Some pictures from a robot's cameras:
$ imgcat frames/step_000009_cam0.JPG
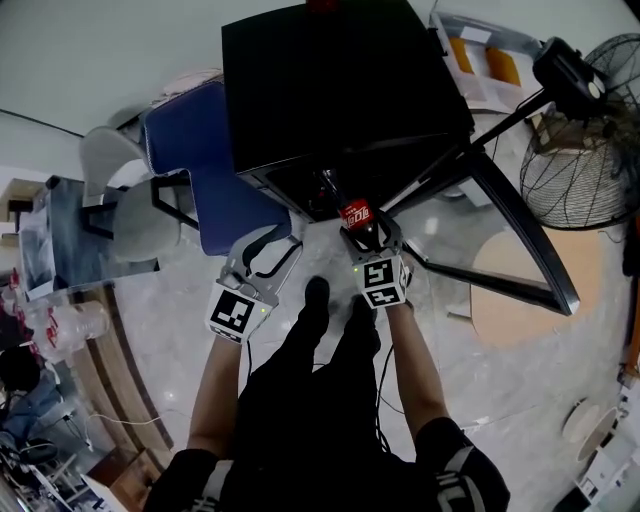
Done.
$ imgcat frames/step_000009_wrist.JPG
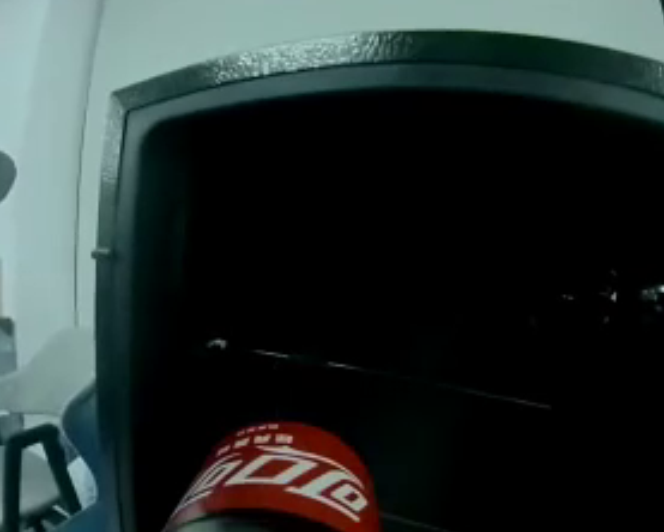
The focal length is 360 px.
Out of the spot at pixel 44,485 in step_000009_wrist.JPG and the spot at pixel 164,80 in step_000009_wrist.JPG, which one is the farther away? The spot at pixel 44,485 in step_000009_wrist.JPG.
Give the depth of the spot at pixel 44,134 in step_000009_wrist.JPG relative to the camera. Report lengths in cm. 104.0 centimetres.
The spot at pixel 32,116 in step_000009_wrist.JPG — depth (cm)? 99.6 centimetres.
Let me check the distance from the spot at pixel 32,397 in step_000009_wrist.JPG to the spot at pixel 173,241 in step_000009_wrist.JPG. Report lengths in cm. 102.2 centimetres.
